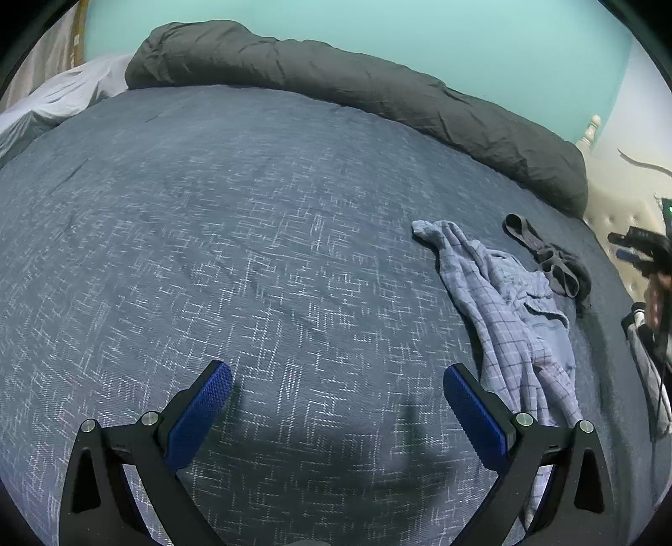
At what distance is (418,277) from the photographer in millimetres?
233

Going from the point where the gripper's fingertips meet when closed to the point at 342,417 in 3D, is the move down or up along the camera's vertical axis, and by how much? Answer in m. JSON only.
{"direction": "down", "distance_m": 0.042}

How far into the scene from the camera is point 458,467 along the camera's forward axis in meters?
0.132

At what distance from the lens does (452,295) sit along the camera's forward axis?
228 millimetres

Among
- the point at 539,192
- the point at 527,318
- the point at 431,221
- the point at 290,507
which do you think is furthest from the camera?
the point at 539,192

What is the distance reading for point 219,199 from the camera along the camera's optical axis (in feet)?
0.739

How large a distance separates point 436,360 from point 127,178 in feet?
1.215

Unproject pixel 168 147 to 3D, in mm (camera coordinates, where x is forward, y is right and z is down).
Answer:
(271, -240, -199)

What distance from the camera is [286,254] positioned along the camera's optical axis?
204 mm

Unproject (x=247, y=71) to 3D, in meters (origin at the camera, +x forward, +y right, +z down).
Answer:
(0.498, -0.247, -0.592)

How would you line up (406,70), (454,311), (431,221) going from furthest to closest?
(406,70), (431,221), (454,311)

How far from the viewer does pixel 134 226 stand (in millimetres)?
172

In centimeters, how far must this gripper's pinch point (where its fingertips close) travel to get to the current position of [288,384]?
3.7

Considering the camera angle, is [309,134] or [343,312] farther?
[309,134]

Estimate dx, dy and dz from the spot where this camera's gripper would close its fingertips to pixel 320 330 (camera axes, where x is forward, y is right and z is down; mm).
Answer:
(40, -11, -6)

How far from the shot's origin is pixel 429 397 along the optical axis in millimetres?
161

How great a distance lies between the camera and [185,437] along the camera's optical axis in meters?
0.063

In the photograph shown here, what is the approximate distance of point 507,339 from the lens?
0.184 meters

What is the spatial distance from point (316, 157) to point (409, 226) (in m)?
0.167

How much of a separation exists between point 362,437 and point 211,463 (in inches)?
3.44

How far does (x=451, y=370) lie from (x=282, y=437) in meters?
0.095

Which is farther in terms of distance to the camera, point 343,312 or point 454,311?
point 454,311

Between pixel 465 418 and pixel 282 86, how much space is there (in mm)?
781

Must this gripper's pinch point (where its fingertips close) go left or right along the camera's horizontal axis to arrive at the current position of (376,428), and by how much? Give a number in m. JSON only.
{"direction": "right", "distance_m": 0.024}

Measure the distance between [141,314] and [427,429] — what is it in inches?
7.98

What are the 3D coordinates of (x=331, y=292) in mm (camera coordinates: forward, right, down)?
(193, -4, 4)

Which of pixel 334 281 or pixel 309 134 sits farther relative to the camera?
pixel 309 134
